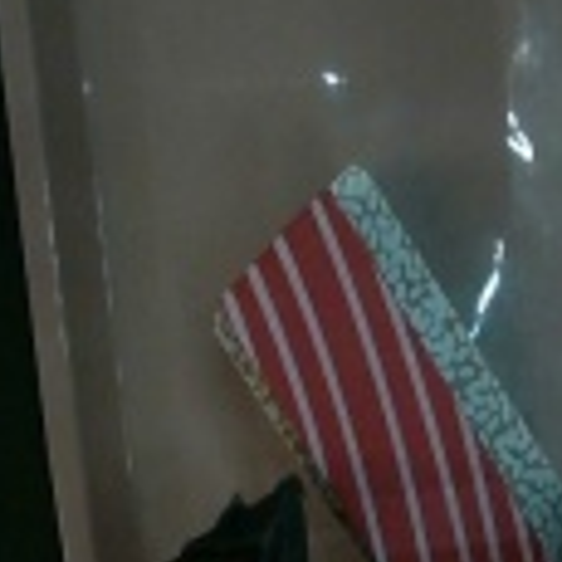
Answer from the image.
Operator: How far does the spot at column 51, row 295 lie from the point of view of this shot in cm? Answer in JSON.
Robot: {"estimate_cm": 18.1}
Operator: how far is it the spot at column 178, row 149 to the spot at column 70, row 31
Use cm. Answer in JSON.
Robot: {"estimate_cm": 3.1}
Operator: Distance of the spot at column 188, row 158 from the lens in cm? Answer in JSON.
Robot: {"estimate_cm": 19.2}
